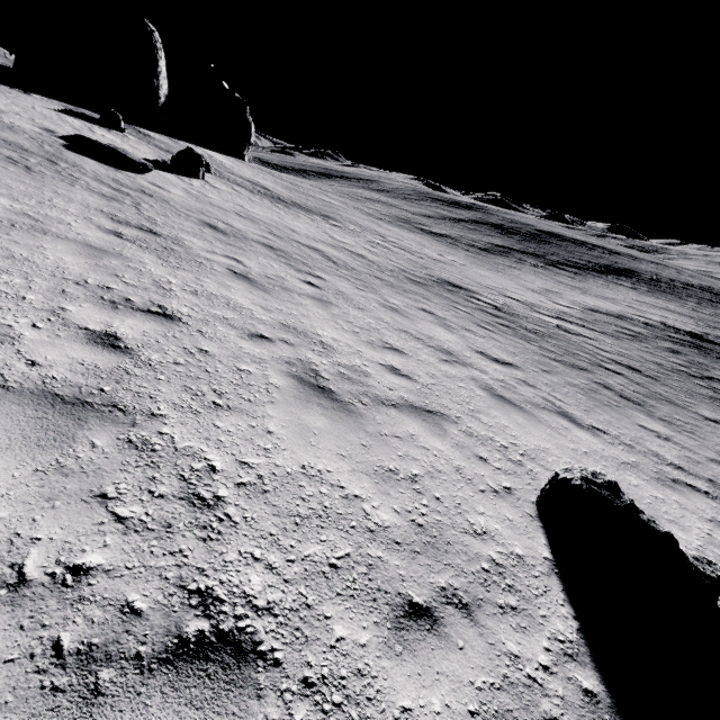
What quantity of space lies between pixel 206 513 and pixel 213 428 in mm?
955

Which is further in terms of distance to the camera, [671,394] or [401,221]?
[401,221]

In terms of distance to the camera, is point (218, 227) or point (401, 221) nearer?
point (218, 227)

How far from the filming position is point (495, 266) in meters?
30.1

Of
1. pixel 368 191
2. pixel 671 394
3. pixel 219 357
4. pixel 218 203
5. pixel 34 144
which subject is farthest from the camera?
pixel 368 191

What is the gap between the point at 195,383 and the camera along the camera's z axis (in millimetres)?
3883

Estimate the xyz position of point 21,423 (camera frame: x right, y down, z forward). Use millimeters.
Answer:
(-2491, 468, 2652)

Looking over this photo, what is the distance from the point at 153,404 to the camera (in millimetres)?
3355

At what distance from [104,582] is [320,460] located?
1905 millimetres

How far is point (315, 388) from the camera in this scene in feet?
15.7

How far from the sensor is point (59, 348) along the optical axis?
3512 millimetres

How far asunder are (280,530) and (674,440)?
10.3 meters

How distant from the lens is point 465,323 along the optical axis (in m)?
12.1

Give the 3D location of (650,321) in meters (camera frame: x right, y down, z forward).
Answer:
(20.61, -2.75, 25.52)

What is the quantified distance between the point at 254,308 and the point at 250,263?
292cm

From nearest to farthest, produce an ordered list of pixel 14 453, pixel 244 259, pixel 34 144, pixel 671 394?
pixel 14 453
pixel 244 259
pixel 34 144
pixel 671 394

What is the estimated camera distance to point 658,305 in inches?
1228

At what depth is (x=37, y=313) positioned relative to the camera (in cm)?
385

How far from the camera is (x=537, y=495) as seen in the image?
455cm

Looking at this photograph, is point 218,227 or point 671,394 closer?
point 218,227

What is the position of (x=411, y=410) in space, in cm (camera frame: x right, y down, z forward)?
(75, 73, 529)

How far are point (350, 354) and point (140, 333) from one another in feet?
10.3

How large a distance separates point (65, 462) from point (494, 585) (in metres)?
3.47
